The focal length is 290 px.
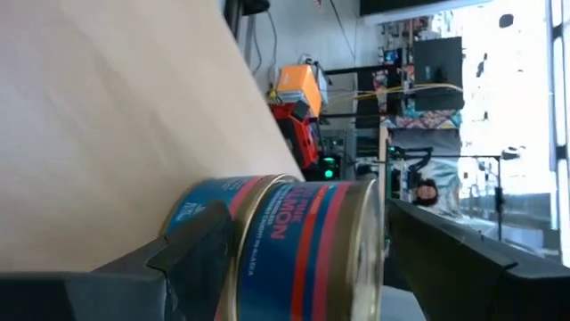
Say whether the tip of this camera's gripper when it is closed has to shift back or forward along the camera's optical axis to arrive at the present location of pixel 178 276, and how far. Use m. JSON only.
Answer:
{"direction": "back", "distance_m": 0.044}

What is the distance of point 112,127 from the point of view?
0.327ft

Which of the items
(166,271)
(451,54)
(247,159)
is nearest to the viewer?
(166,271)

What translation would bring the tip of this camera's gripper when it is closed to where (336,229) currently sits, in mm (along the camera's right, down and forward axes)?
(5, 4, -11)

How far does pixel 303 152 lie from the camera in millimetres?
2070

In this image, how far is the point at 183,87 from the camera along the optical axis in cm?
13.0

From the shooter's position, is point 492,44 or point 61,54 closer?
point 61,54

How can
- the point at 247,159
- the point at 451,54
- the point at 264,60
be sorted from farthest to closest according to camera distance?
1. the point at 451,54
2. the point at 264,60
3. the point at 247,159

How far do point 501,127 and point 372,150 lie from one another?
182.2 cm

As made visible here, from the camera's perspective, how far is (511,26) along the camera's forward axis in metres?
3.441

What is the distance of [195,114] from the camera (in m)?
0.138

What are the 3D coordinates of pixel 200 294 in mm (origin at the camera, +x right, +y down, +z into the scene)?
(-24, 36, 78)

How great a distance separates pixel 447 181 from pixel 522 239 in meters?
0.958

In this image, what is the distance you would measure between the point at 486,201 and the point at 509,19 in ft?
7.321

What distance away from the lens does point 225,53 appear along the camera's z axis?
158 millimetres

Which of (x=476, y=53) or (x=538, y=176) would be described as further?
(x=476, y=53)

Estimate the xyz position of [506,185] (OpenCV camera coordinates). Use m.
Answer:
(2.513, 0.269, 3.325)

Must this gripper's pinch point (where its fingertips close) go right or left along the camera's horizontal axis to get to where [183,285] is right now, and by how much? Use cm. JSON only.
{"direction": "left", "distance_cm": 3.6}

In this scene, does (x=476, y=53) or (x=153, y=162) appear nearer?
(x=153, y=162)

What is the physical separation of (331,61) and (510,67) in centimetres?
212.1

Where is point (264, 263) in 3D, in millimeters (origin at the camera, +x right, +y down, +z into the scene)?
(-9, 35, 99)

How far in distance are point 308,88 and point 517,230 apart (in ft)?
9.445

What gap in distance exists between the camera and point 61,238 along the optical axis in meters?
0.085

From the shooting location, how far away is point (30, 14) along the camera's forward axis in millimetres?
77

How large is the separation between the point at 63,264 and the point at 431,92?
2.822 meters

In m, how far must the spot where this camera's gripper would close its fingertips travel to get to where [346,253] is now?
0.021

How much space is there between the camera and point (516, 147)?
10.898ft
